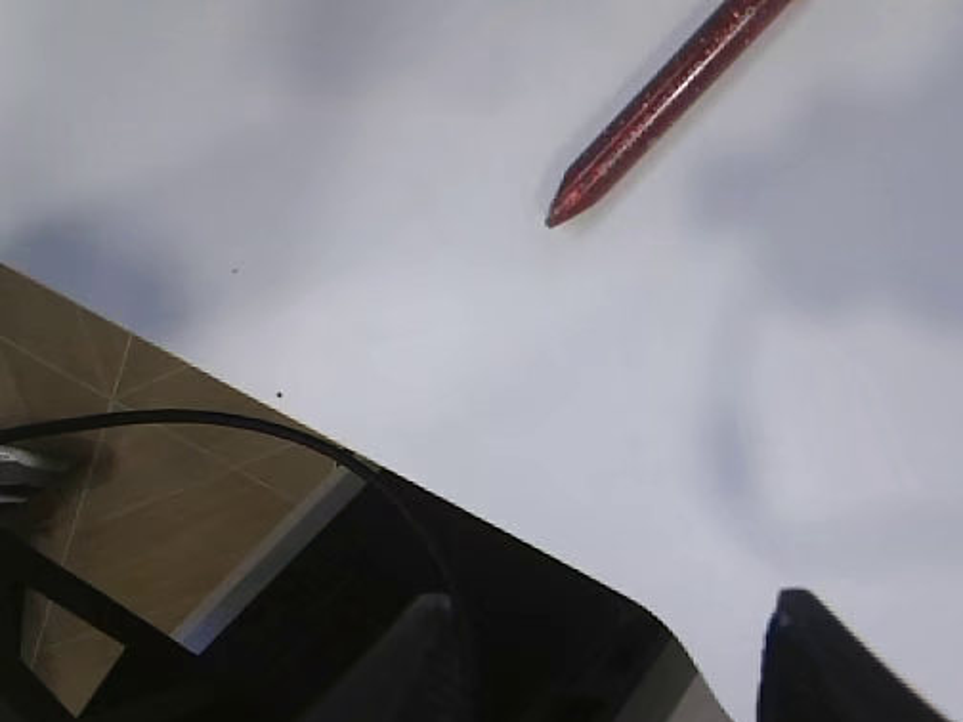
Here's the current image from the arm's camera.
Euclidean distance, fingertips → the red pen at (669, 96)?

208 millimetres.

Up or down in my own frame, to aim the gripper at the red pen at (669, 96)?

Up.

